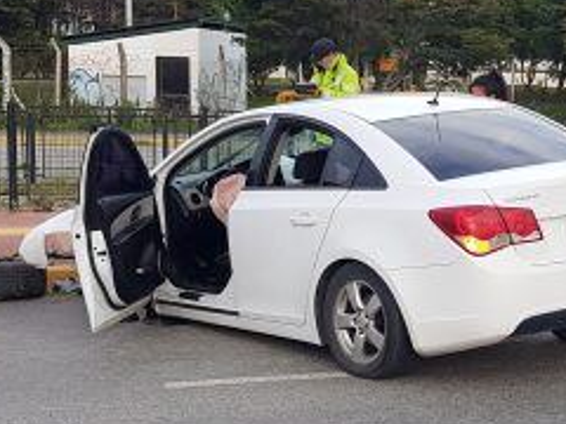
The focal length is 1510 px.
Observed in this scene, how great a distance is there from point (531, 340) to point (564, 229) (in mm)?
1586

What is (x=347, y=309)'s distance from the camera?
8.26m

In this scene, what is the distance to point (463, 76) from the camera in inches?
2931

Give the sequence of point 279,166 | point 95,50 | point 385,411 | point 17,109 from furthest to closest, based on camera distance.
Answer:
point 95,50
point 17,109
point 279,166
point 385,411

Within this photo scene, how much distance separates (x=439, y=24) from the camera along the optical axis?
2901 inches

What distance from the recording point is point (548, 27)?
66714mm

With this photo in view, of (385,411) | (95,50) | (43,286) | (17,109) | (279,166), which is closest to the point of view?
(385,411)

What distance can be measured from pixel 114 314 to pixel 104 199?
2.31 ft

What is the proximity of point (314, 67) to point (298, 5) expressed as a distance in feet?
190

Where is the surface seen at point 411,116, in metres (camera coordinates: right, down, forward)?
(0.73, -0.54, 8.59)

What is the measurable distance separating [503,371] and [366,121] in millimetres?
1597

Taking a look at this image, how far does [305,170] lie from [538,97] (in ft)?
216

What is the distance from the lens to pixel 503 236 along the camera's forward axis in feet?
24.9

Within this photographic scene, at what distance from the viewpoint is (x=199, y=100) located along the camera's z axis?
44.3 metres

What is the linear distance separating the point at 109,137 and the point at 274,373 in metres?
1.85

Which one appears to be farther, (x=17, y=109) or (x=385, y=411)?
(x=17, y=109)

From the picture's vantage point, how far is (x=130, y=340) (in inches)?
373

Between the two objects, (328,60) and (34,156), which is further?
(34,156)

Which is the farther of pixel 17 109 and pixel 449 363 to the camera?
pixel 17 109

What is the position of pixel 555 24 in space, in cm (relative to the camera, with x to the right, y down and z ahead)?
(1201, -834, 6624)

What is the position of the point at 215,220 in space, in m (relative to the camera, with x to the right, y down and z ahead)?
(-0.41, 0.05, 9.59)

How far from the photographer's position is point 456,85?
230 feet

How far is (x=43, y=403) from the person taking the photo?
25.5 ft
